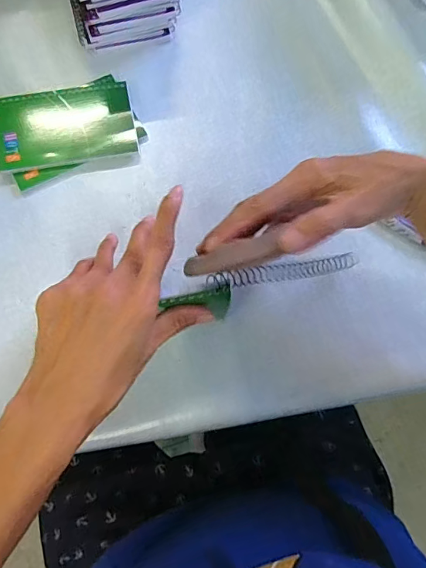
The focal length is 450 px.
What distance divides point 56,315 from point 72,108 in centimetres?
24.0

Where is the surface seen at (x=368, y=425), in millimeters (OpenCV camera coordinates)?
(395, 359, 1202)

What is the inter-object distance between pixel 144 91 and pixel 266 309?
25.0cm

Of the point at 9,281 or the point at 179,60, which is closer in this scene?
the point at 9,281

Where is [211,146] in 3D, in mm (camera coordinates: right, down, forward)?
(-2, -135, 433)

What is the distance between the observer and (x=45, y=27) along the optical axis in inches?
17.91

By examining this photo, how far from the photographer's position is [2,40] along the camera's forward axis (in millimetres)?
447

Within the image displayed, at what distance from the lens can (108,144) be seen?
416 millimetres

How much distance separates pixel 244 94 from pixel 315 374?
11.06 inches

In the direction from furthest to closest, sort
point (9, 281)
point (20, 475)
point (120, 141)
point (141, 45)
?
point (141, 45), point (120, 141), point (9, 281), point (20, 475)

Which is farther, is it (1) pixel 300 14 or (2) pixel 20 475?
(1) pixel 300 14

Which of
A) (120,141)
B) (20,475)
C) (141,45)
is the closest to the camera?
(20,475)

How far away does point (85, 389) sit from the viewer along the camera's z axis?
26.3 centimetres

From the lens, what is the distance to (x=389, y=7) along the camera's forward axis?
0.49m

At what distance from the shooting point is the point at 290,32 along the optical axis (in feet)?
1.53

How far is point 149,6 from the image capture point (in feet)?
1.40

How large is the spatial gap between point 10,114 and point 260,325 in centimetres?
30.6

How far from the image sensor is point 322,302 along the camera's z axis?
0.40 meters

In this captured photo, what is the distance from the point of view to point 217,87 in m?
0.45

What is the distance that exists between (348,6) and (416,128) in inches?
6.18

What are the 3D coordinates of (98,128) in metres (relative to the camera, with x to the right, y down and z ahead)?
(-0.111, -0.150, 0.416)

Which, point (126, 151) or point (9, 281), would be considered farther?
point (126, 151)

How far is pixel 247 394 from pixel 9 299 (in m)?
0.22
